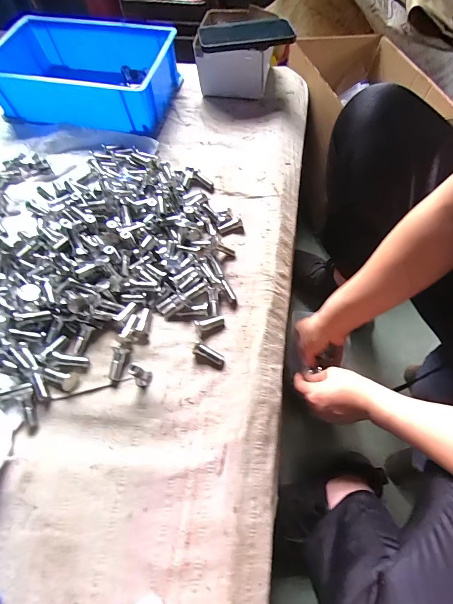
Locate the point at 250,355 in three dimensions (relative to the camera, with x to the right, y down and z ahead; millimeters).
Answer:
(28, 59, 359)

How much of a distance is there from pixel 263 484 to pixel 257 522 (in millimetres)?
30

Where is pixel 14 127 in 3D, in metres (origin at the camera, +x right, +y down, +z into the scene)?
(-0.386, -0.322, 0.610)

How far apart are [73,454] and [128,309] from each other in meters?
0.161

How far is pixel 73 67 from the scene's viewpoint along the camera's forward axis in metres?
0.687

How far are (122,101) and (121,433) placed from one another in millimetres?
493

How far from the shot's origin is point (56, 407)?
1.181 ft

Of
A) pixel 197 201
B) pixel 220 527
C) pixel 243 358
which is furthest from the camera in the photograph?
pixel 197 201

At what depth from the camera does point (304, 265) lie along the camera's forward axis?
696 mm

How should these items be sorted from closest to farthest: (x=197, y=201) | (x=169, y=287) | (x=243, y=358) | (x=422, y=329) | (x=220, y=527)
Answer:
(x=220, y=527) → (x=243, y=358) → (x=169, y=287) → (x=197, y=201) → (x=422, y=329)

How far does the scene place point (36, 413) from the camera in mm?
355

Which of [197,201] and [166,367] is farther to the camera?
[197,201]

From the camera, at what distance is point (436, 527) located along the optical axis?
0.246 m

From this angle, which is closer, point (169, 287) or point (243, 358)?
point (243, 358)

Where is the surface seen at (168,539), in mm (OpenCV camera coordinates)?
(-49, 209, 291)

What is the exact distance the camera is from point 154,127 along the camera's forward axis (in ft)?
1.872

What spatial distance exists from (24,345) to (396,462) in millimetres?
601

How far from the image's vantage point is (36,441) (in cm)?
34.6

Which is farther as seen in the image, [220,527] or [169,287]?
[169,287]

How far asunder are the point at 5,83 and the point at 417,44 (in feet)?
3.329

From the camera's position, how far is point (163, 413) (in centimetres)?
34.3

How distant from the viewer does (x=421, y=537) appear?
0.242m

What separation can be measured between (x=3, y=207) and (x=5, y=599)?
0.462m
